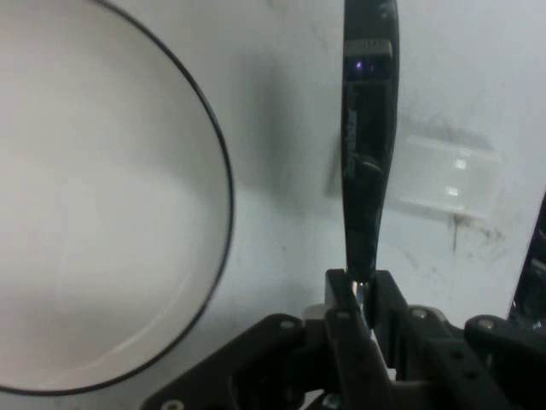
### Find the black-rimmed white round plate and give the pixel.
[94, 214]

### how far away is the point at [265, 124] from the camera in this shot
25.6 centimeters

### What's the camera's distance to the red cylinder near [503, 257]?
no red cylinder visible

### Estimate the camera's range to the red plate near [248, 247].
not found

